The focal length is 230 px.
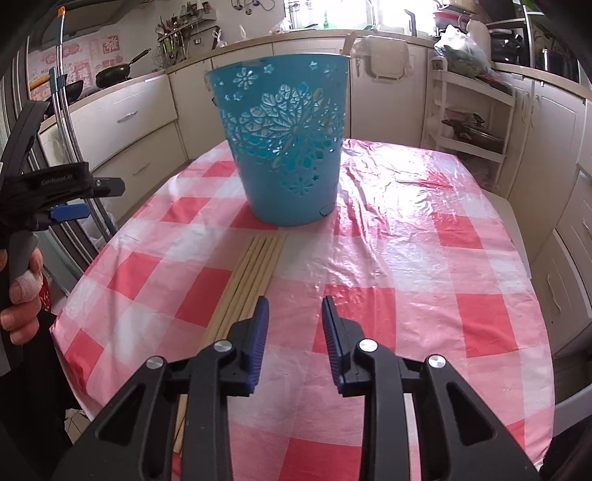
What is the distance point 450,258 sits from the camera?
0.541ft

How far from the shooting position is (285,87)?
0.12 m

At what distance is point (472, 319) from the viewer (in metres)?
0.12

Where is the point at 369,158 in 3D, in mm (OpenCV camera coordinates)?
(110, -136, 312)

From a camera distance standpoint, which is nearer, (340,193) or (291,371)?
(291,371)

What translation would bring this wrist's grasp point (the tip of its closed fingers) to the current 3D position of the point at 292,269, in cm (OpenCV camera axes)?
(-0.3, -2.0, 4.7)

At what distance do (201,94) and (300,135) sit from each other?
1422 mm

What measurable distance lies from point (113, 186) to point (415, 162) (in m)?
0.38

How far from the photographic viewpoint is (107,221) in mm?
474

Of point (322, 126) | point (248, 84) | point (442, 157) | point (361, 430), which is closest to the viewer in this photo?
point (361, 430)

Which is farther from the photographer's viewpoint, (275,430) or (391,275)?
(391,275)

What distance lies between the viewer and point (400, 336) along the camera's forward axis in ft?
0.41

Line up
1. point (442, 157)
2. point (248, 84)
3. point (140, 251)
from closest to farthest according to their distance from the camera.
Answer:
point (248, 84) → point (140, 251) → point (442, 157)

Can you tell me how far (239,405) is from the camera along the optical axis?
0.339ft

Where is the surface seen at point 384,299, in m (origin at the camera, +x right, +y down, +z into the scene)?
(0.061, 0.036, 0.146)

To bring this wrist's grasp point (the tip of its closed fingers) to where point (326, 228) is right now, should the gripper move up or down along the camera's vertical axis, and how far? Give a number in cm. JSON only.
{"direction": "up", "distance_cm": 5.5}

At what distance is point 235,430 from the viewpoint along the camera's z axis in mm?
91

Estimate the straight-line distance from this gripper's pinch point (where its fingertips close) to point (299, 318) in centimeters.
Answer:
1.8

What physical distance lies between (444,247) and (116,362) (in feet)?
0.95

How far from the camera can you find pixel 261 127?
0.14 metres

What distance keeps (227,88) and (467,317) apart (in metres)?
0.23

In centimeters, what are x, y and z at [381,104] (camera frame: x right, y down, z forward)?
(38.7, -64.7, 82.7)

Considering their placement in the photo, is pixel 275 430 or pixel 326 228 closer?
pixel 275 430

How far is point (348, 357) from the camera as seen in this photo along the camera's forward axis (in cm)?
7.4

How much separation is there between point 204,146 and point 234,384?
5.355ft

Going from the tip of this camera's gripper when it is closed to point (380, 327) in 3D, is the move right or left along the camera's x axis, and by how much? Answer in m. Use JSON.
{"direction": "right", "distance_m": 0.053}

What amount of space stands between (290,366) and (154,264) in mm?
160
